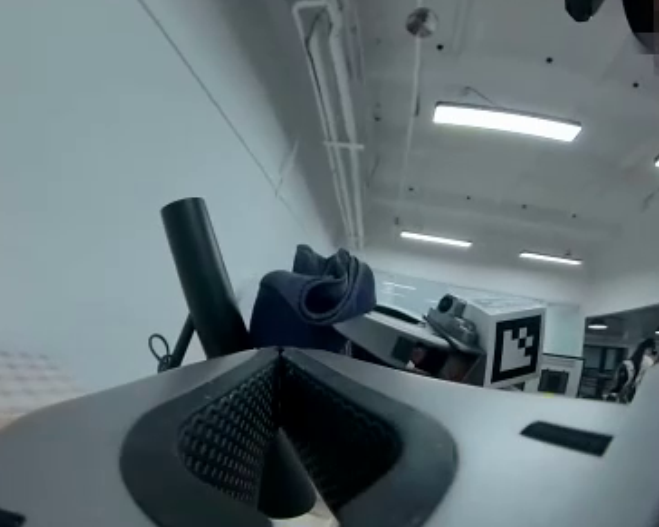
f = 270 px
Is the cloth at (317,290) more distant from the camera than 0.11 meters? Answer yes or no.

yes

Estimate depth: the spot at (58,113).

Estimated at 0.52 meters.

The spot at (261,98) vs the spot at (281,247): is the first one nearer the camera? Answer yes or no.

yes

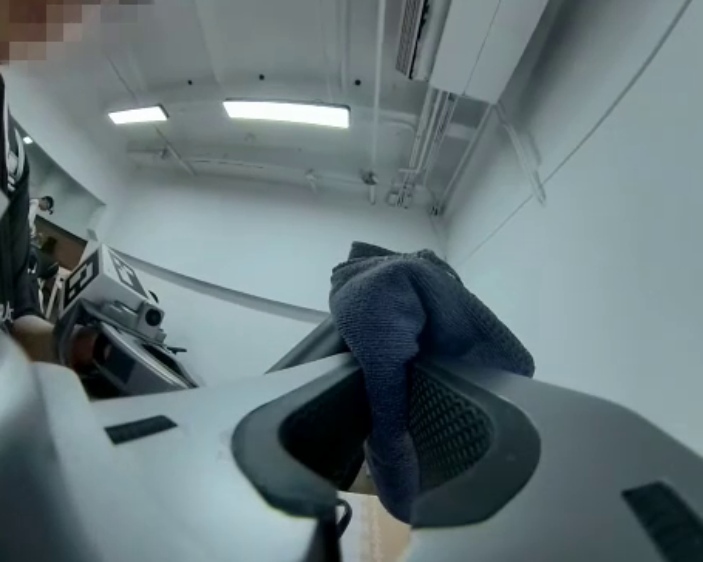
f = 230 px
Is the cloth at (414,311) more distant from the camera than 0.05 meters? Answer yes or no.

yes

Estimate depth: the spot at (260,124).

Estimated at 2.39 meters.

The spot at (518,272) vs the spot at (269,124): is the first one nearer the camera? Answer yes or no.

yes

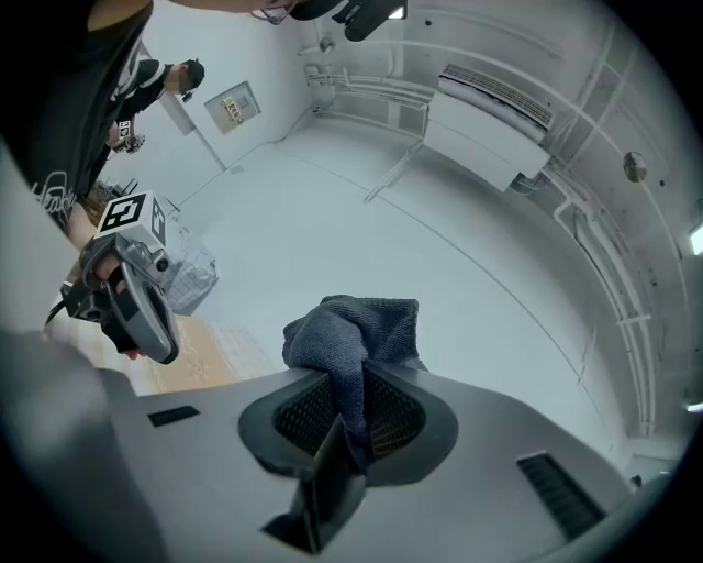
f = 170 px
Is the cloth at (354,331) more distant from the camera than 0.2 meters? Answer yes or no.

no

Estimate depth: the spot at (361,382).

Estimated at 0.09 meters.

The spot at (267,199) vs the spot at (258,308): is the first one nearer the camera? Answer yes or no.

no

